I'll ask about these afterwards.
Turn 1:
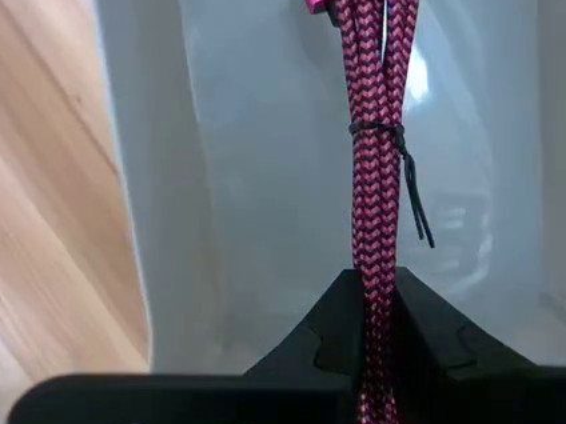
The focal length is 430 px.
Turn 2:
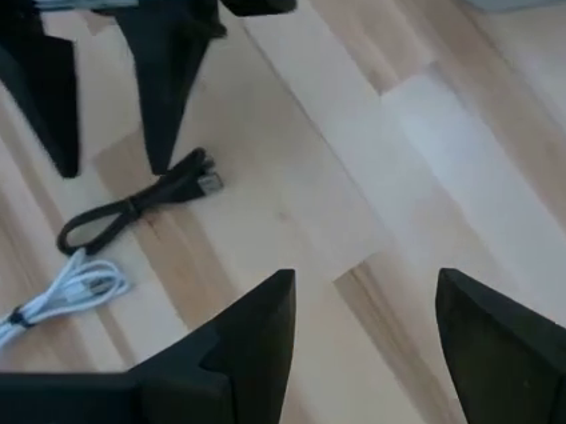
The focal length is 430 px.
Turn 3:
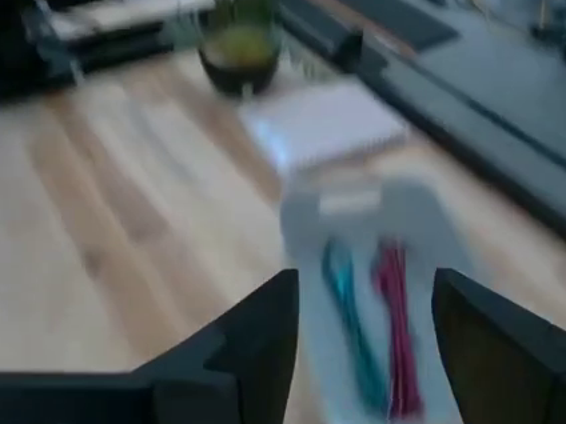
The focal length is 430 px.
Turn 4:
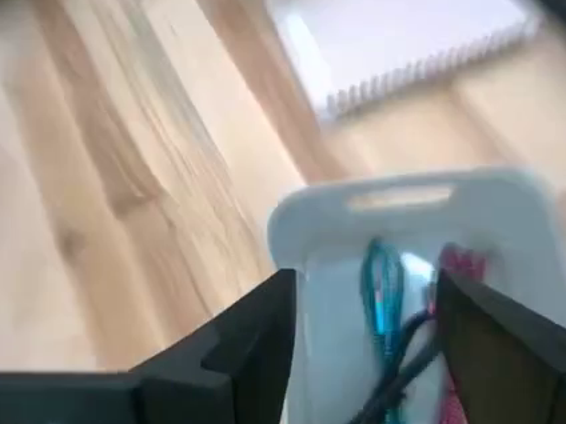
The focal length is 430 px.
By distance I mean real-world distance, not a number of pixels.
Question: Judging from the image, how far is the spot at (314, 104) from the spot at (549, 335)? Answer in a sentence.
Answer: The 3D distance between the spot at (314, 104) and the spot at (549, 335) comes to 26.7cm.

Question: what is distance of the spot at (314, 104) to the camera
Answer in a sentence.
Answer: Along the camera's viewing axis, the spot at (314, 104) is 31.3cm out.

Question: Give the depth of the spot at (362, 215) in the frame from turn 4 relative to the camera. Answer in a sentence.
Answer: Seen from the camera, the spot at (362, 215) in the frame from turn 4 lies at a depth of 23.4cm.

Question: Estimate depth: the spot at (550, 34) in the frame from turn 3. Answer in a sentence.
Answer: The camera sees the spot at (550, 34) in the frame from turn 3 at a depth of 254.5cm.

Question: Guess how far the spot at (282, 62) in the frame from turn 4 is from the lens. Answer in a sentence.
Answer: Measured from the camera, the spot at (282, 62) in the frame from turn 4 is 34.0cm away.

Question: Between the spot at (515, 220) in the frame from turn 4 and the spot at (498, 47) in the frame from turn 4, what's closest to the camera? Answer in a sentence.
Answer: Of the spot at (515, 220) in the frame from turn 4 and the spot at (498, 47) in the frame from turn 4, the camera is closer to the spot at (515, 220) in the frame from turn 4.

